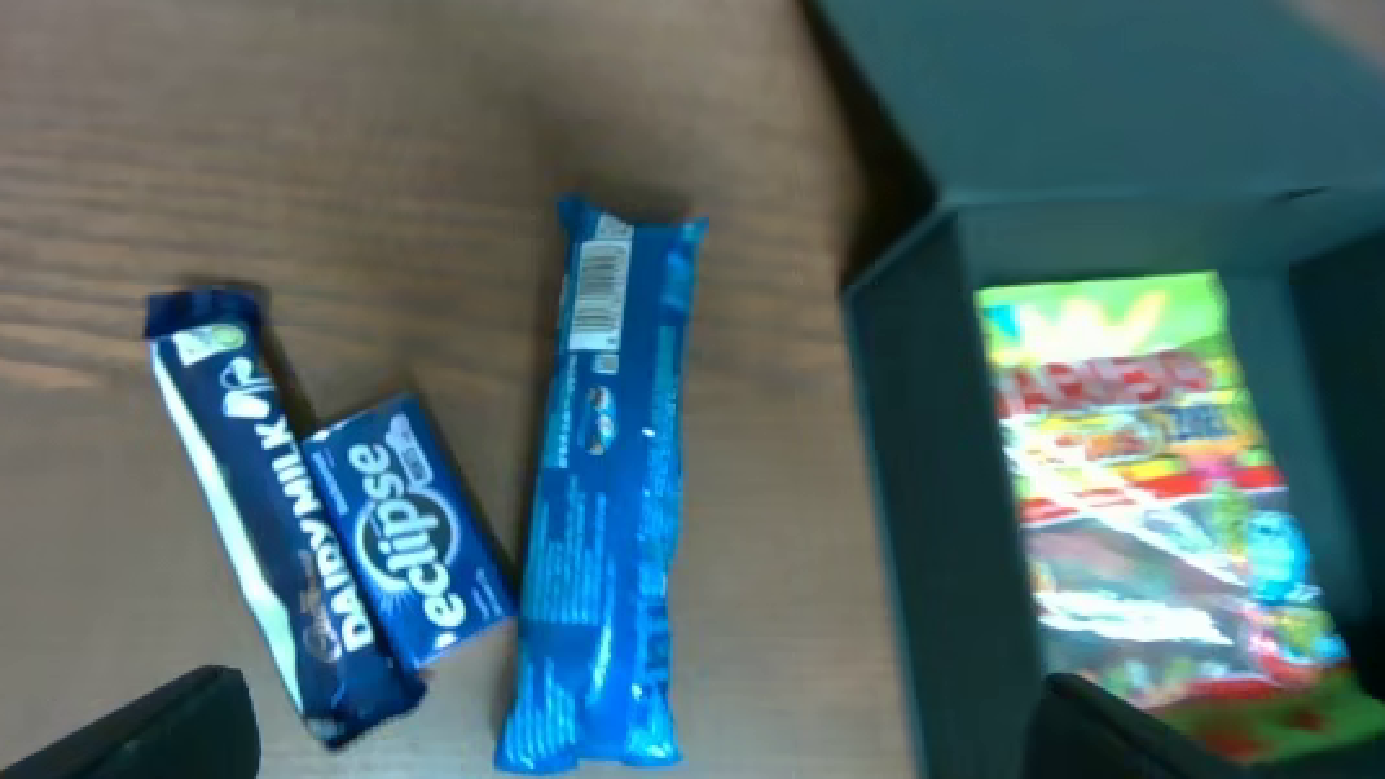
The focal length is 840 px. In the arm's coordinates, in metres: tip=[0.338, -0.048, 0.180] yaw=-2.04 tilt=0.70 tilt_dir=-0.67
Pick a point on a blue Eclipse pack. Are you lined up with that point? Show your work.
Blue Eclipse pack: pixel (415, 539)
Going straight down, the gripper lands at: (538, 650)
Error right in the picture ≈ -0.038 m
Error up in the picture ≈ 0.031 m
Picture right, in the arm's axes = (cos(yaw), sin(yaw)) = (cos(-2.04), sin(-2.04)) = (-0.452, -0.892)
Picture up, in the arm's axes = (-sin(yaw), cos(yaw)) = (0.892, -0.452)
Move = error right × picture right + error up × picture up = -0.038 × (-0.452, -0.892) + 0.031 × (0.892, -0.452) = (0.045, 0.020) m
New position = tip + move = (0.338, -0.048) + (0.045, 0.020) = (0.383, -0.028) m
Length of the move = √(0.045² + 0.020²) = 0.049 m
Lined up (within 0.02 m)? 0.049 ≥ 0.02, so no
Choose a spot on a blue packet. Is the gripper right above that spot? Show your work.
Blue packet: pixel (594, 637)
Going straight down, the gripper lands at: (538, 650)
Error right in the picture ≈ 0.015 m
Error up in the picture ≈ 0.003 m
Picture right, in the arm's axes = (cos(yaw), sin(yaw)) = (cos(-2.04), sin(-2.04)) = (-0.452, -0.892)
Picture up, in the arm's axes = (-sin(yaw), cos(yaw)) = (0.892, -0.452)
Move = error right × picture right + error up × picture up = 0.015 × (-0.452, -0.892) + 0.003 × (0.892, -0.452) = (-0.004, -0.015) m
New position = tip + move = (0.338, -0.048) + (-0.004, -0.015) = (0.334, -0.063) m
Length of the move = √((-0.004)² + (-0.015)²) = 0.016 m
Lined up (within 0.02 m)? 0.016 < 0.02, so yes
